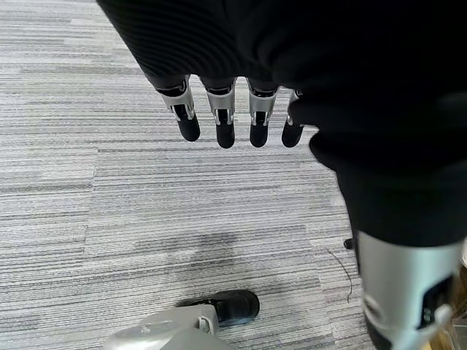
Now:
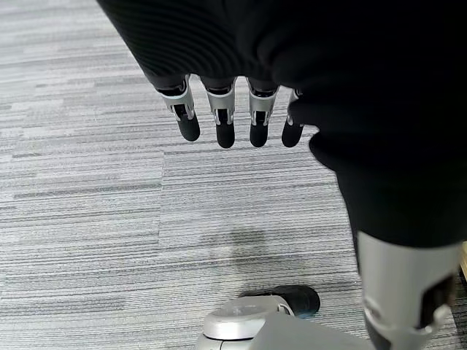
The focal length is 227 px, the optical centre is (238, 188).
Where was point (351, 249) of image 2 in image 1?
[292, 250]
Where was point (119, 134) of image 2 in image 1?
[44, 127]
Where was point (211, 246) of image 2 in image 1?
[147, 253]
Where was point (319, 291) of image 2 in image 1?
[259, 294]
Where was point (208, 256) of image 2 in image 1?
[143, 264]
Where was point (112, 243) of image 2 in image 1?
[26, 252]
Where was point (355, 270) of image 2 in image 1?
[295, 272]
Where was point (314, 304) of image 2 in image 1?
[254, 308]
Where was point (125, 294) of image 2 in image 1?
[39, 310]
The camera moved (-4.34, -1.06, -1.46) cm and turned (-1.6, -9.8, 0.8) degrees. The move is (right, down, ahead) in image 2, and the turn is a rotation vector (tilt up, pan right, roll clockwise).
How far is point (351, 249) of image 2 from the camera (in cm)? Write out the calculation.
Match in image 1: (292, 250)
Lens distortion: small
With the camera's turn undone = (292, 250) rotated by (1.6, 9.8, -0.8) degrees = (336, 246)
Shift in x = 336 − 351 = -15 px
Pixels from centre = 336 − 238 = 98 px
Depth = (focal length × move right − pixels from centre × move ahead) / shift = (227 × (-4.34) − 98 × (-1.46)) / (-15) = (-985.18 − (-143.08)) / (-15) = -842.1 / (-15) = 56.1 cm
